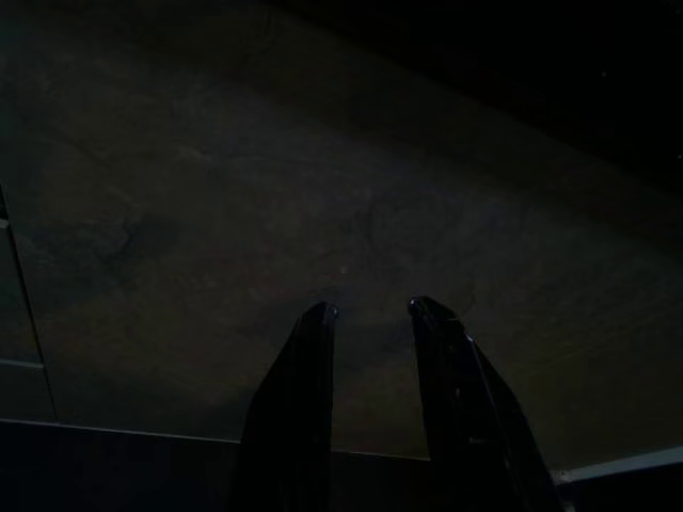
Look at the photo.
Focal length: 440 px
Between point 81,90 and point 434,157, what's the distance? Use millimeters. 150 millimeters.
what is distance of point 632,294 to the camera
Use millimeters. 300 millimeters.
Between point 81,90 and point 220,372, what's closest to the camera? Point 81,90.
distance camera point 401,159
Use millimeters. 203 millimeters.
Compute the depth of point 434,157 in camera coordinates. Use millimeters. 203 millimeters.
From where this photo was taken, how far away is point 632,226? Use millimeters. 248 millimeters.
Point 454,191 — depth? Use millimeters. 219 millimeters.
